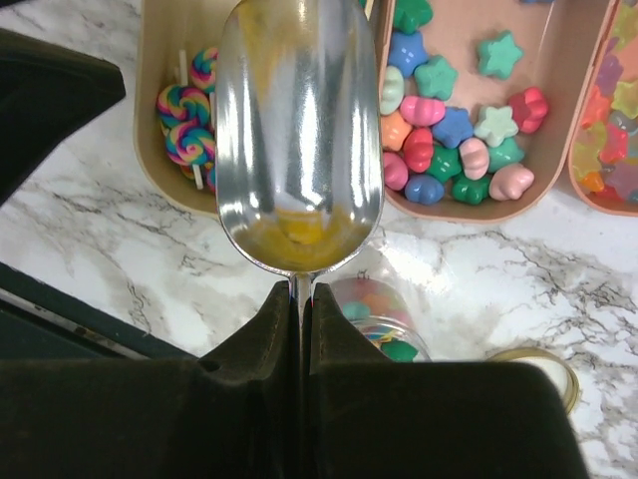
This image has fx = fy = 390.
| depth of pixel x=423, y=440 | 0.030m. |
| nearer to lens (pixel x=386, y=392 / pixel x=171, y=23) | Pixel x=386, y=392. |
| pixel x=305, y=71 observed depth | 0.132m. |
| distance camera to pixel x=532, y=112 | 0.207m. |
| distance pixel x=532, y=112 to pixel x=423, y=440 | 0.222m. |
| depth reading for pixel x=520, y=230 | 0.260m. |
| pixel x=604, y=140 depth from viewpoint | 0.217m. |
